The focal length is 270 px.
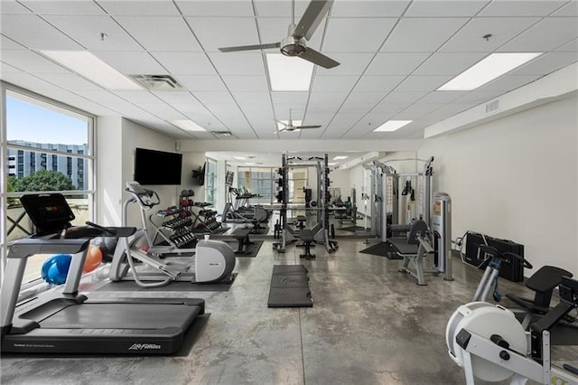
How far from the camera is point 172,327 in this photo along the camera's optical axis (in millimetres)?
2490

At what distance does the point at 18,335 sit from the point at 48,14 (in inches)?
107

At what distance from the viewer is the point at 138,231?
163 inches

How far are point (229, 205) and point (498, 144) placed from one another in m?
7.50

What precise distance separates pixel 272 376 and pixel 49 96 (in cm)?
492

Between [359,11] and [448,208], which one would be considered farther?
[448,208]

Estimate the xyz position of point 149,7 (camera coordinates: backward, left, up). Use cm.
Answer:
(-207, 107, 142)

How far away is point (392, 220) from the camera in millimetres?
7449

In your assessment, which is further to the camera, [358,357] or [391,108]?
[391,108]

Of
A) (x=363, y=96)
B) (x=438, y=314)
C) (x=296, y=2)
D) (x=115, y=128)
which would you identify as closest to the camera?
(x=296, y=2)

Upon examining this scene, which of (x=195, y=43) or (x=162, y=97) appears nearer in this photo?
(x=195, y=43)

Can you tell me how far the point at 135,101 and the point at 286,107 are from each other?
2.46m

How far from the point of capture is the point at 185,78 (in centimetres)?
341

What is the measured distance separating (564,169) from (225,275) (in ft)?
16.0

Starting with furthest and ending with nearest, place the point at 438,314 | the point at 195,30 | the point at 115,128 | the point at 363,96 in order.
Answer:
the point at 115,128 → the point at 363,96 → the point at 438,314 → the point at 195,30

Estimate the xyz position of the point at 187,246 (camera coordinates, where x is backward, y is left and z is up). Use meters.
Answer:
(-6.54, 2.47, -1.30)

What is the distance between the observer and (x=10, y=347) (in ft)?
7.59

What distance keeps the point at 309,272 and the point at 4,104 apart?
4.91 meters

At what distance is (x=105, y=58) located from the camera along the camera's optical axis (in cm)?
289

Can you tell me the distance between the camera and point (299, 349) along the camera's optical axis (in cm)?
249

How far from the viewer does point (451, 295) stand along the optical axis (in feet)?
12.1

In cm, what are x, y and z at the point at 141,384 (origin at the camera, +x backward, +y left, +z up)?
(-204, 112, -145)

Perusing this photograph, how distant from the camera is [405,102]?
4.38m
